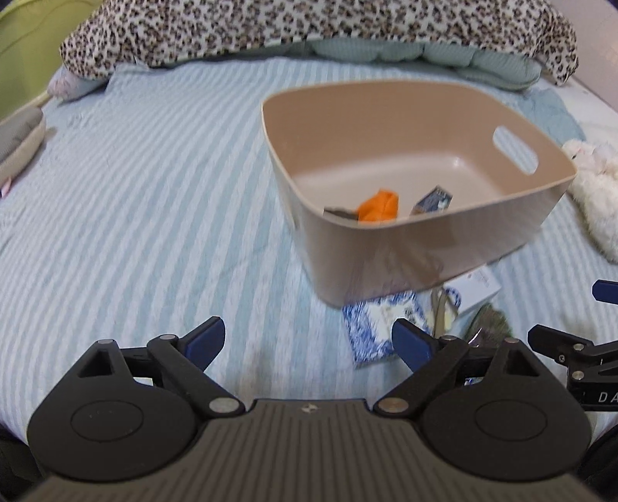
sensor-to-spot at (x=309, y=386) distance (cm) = 20
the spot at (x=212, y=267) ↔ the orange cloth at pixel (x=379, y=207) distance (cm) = 17
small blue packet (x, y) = (x=433, y=201)
